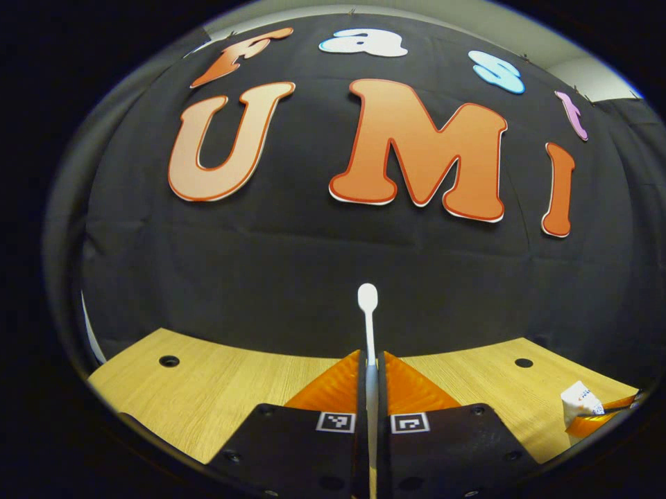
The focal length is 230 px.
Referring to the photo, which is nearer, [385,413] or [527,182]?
[385,413]

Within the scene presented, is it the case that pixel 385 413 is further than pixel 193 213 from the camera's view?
No

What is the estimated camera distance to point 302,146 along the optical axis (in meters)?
0.375

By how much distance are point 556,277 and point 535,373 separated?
1.114 feet

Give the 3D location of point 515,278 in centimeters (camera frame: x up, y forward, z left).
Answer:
(-8.1, 41.1, -44.9)

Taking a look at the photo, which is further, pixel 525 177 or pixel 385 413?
pixel 525 177

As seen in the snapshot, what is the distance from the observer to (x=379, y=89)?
1.097 ft

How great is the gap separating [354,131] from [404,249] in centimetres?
28.0

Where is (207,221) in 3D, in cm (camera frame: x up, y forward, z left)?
(6.8, 41.5, 27.1)

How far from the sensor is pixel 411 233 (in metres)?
0.408

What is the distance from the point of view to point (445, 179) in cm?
37.7

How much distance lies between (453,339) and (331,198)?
48.4 cm

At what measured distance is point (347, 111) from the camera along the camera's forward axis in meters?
0.357

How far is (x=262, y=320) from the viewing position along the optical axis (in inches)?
18.08

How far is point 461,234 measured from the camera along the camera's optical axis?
1.332 ft

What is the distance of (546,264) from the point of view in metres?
0.396

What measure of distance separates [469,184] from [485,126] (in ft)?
0.612

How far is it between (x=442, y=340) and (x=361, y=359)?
1.518ft

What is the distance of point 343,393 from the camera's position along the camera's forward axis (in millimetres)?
84

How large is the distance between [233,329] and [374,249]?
1.304 feet

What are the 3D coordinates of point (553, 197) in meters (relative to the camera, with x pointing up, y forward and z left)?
(0.166, 0.346, -0.566)
